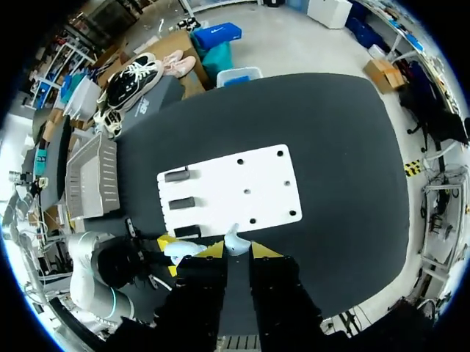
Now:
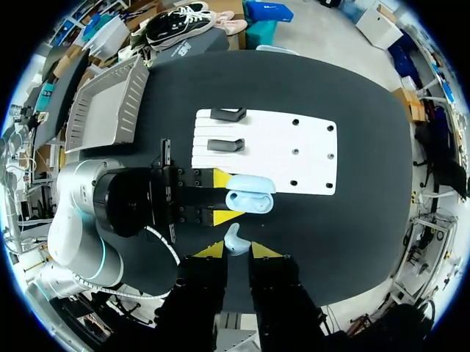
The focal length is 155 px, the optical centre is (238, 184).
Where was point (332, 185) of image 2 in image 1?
[295, 212]
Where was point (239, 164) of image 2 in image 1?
[200, 216]
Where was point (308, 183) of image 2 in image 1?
[269, 217]
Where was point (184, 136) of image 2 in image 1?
[153, 199]
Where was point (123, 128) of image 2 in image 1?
[108, 200]
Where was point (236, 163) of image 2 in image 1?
[197, 215]
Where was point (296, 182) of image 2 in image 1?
[254, 220]
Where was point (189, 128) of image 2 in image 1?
[155, 191]
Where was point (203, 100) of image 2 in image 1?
[161, 163]
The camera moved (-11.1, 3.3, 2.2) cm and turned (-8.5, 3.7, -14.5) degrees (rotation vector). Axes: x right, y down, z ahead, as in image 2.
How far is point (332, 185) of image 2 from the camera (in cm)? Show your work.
Same point in image 1: (295, 212)
Lens distortion: too large to triangulate
Estimated depth ~ 27.3 cm
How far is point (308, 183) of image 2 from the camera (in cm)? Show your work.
Same point in image 1: (269, 217)
Lens distortion: too large to triangulate
Estimated depth ~ 28.5 cm
